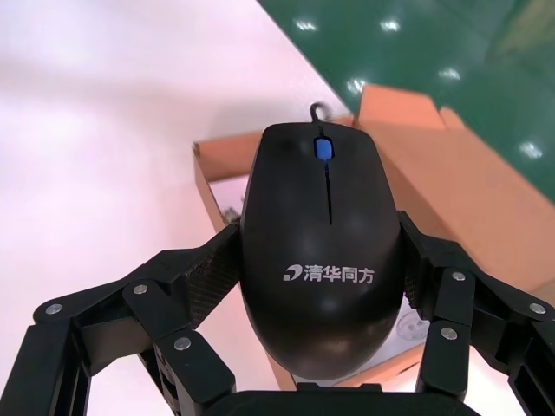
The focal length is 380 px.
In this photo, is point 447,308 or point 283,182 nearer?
point 447,308

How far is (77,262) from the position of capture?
33.3 centimetres

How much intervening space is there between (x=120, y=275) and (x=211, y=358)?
0.278 metres

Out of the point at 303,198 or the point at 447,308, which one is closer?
the point at 447,308

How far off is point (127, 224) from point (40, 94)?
22.5 centimetres

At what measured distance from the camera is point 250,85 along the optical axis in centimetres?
55.2

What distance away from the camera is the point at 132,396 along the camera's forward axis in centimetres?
27.6

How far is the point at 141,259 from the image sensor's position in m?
0.345

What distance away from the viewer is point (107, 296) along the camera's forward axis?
0.342 feet

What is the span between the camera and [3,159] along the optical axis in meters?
0.389

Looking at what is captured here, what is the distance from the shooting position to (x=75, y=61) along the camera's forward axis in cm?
51.5

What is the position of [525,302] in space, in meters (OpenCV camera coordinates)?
(0.069, 0.026, 0.100)

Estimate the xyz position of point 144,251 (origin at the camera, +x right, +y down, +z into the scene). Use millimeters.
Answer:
(-120, 40, 350)

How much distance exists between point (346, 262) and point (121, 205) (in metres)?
0.311

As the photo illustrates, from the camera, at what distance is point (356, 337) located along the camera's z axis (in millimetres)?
117

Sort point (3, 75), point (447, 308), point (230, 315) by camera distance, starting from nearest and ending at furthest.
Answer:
point (447, 308), point (230, 315), point (3, 75)

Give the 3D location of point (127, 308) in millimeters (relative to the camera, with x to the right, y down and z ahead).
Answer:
(-40, 27, 103)

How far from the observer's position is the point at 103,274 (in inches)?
12.95

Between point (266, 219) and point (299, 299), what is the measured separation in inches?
1.19

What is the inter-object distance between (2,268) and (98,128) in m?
0.186

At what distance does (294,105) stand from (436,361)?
49.4 centimetres

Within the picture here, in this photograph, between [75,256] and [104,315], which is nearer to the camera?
[104,315]

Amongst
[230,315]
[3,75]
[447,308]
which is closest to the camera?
[447,308]
